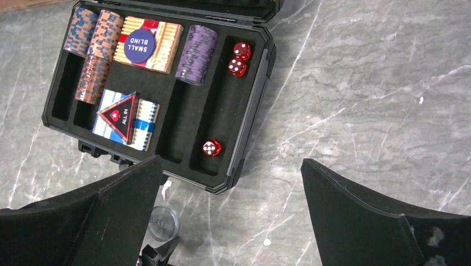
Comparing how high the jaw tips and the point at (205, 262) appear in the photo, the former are higher.
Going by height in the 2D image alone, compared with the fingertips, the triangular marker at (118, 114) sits higher.
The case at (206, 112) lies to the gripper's left.
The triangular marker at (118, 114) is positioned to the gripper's left.
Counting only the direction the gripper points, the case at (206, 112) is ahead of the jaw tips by 13.4 cm.
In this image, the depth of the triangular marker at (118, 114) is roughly 31.7 cm.
